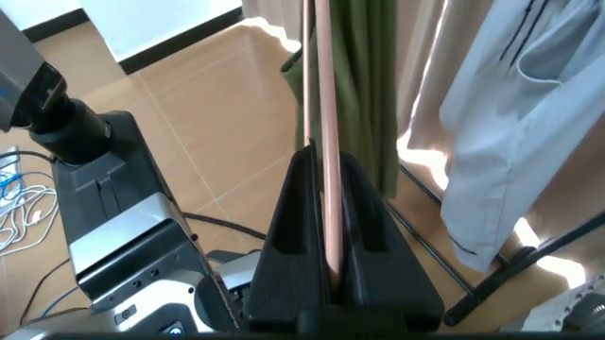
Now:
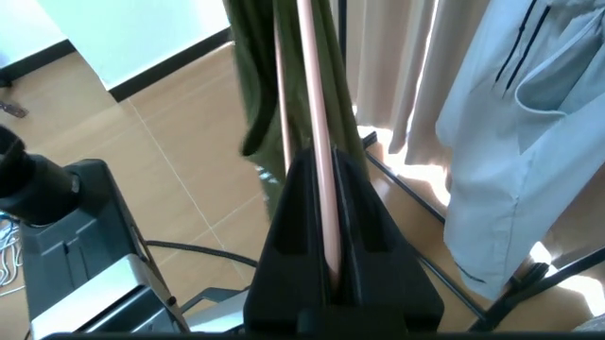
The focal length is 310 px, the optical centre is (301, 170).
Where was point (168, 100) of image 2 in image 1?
[177, 75]
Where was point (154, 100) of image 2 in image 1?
[163, 75]
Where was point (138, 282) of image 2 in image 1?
[166, 217]
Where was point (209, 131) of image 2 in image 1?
[217, 108]
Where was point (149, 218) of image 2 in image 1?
hidden
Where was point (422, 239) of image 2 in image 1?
[418, 219]
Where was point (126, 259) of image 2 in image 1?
[155, 196]
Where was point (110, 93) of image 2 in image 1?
[120, 65]
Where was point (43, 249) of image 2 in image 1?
[77, 186]
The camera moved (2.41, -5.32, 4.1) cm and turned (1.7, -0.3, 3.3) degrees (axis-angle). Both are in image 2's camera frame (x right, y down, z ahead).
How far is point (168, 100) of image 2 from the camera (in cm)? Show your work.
Match in image 1: (177, 75)
Lens distortion: small
Corrected for the turn = (177, 75) rotated by (-1.7, 0.3, -3.3) degrees = (175, 92)
Disparity in y = 92 - 100 = -8 px, too small to triangulate
Depth by eye ≈ 173.7 cm
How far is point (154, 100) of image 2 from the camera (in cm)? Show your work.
Match in image 1: (163, 75)
Lens distortion: small
Corrected for the turn = (163, 75) rotated by (-1.7, 0.3, -3.3) degrees = (161, 93)
Disparity in x = 161 - 154 = 7 px, too small to triangulate
Depth by eye ≈ 176.0 cm
